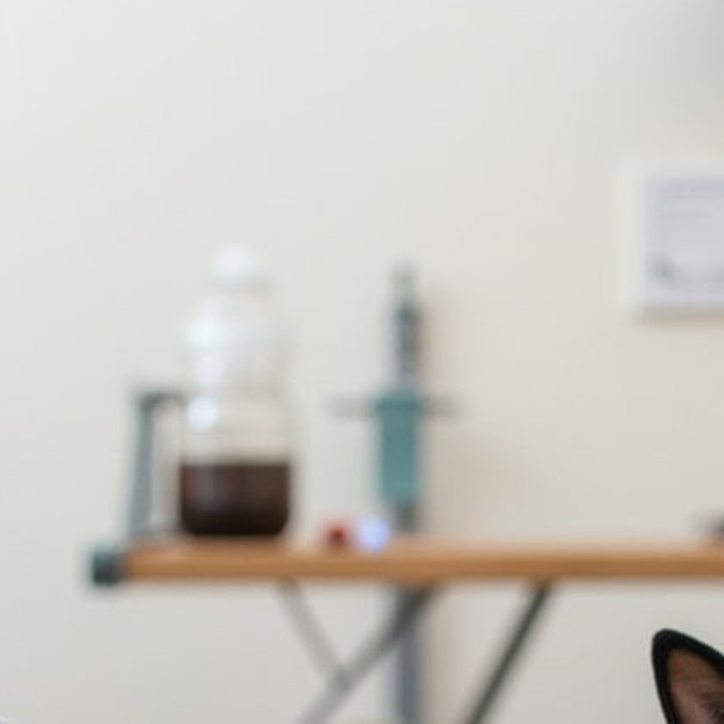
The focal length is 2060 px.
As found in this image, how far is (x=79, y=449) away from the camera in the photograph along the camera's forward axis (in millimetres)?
3029

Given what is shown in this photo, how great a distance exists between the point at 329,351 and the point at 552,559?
0.84 metres

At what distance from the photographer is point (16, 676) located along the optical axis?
9.89 feet

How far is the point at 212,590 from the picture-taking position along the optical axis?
303 cm

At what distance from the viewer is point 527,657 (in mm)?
2988

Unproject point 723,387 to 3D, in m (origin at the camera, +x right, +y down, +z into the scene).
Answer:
(0.52, 0.04, 2.99)

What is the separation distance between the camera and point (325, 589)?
3.02 metres

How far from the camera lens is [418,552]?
7.65 feet

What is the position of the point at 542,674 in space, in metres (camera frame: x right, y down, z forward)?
(0.26, 0.46, 2.98)

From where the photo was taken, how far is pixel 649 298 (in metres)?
2.99

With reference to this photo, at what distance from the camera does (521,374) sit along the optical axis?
3.01 meters

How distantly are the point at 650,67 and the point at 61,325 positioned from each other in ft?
3.07

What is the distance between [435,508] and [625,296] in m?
0.41

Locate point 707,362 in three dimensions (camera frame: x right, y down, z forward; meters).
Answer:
(0.50, 0.00, 3.00)

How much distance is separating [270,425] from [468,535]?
38 cm

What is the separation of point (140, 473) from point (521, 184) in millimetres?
817

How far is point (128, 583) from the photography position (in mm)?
2239

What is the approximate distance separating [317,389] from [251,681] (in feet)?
1.45
